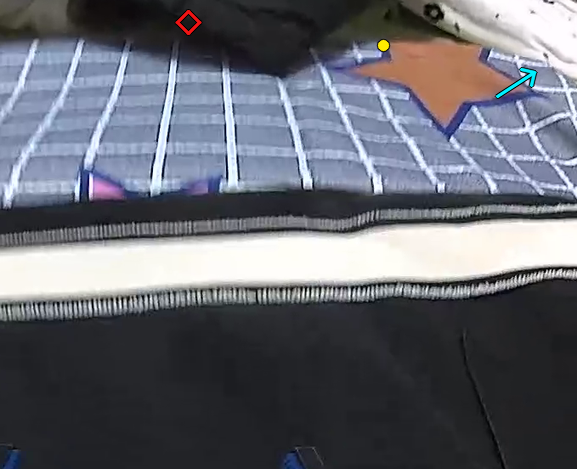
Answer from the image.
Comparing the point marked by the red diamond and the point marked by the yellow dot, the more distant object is the point marked by the yellow dot.
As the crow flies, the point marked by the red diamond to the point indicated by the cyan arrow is 13 inches.
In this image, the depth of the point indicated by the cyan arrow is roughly 18 inches.
